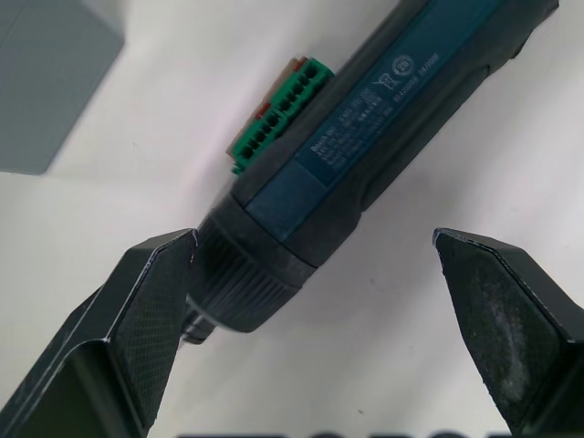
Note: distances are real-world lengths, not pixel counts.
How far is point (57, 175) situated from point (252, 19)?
0.351ft

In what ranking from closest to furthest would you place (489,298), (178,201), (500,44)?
1. (489,298)
2. (500,44)
3. (178,201)

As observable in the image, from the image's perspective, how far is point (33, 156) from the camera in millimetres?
148

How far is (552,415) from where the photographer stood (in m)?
0.061

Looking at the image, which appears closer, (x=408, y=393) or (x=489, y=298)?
(x=489, y=298)

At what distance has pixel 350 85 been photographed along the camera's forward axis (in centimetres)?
10.3

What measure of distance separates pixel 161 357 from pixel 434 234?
0.078 metres

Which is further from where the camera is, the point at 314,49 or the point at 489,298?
the point at 314,49

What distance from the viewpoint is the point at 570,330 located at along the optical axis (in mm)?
58

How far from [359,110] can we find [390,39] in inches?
0.90

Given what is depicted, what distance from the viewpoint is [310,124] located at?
10.5 cm

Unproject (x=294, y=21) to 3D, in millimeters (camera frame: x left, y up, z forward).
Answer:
(-1, 76, 139)

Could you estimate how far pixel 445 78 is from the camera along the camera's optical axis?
0.331 feet

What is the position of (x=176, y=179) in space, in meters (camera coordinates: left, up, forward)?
(0.047, 0.015, 0.144)

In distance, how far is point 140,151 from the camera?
148mm

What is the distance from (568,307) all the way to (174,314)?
0.260 feet

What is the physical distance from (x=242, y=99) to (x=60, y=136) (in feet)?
0.270

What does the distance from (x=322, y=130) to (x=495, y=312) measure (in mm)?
63

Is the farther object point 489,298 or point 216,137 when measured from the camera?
point 216,137

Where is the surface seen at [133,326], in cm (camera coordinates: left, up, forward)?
(2.8, -2.0, 6.4)

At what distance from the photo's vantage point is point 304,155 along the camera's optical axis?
103 mm

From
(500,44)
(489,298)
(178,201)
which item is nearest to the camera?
(489,298)

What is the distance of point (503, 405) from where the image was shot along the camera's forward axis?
0.072 m
